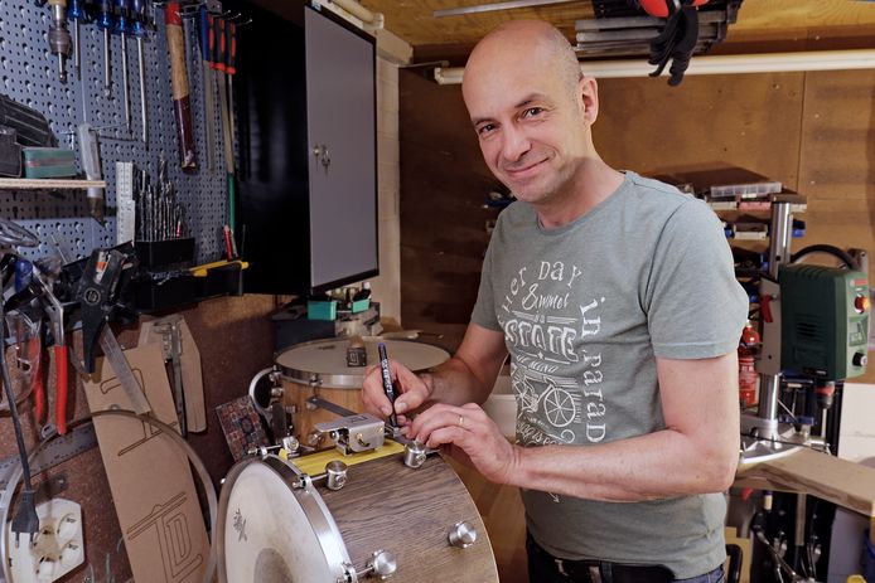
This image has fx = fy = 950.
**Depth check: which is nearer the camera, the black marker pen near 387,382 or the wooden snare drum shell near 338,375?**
black marker pen

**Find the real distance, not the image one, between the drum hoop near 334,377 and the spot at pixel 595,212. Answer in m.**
0.73

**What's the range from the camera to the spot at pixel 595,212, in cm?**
140

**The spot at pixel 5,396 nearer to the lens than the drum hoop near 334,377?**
yes

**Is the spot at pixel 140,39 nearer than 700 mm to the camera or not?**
no

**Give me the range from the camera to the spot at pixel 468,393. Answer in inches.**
63

